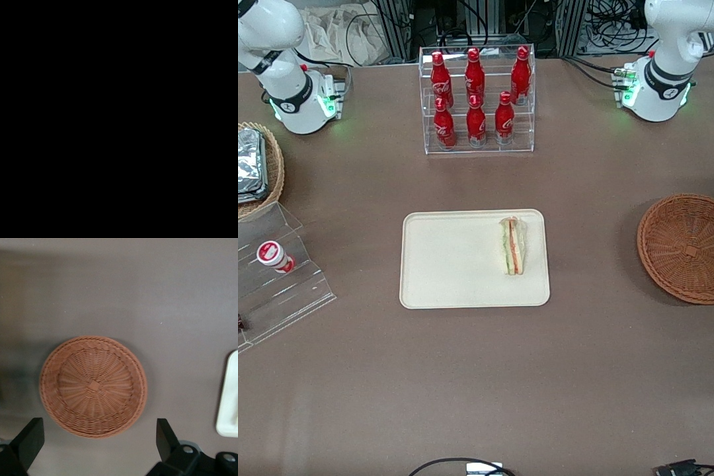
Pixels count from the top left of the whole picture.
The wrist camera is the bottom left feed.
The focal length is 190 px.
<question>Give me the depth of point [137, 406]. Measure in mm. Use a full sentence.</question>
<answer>Point [137, 406] is at a depth of 525 mm.</answer>
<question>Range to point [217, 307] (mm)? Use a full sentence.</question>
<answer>Seen from the camera, point [217, 307] lies at a depth of 518 mm.</answer>
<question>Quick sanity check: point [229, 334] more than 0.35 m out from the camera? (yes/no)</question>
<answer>Yes.</answer>
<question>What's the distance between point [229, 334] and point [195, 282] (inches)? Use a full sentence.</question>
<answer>Point [229, 334] and point [195, 282] sit about 6.6 in from each other.</answer>
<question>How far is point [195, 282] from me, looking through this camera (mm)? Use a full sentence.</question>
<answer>From the lens, point [195, 282] is about 508 mm away.</answer>
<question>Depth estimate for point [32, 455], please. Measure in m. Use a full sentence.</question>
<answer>In this image, the depth of point [32, 455] is roughly 0.127 m.</answer>
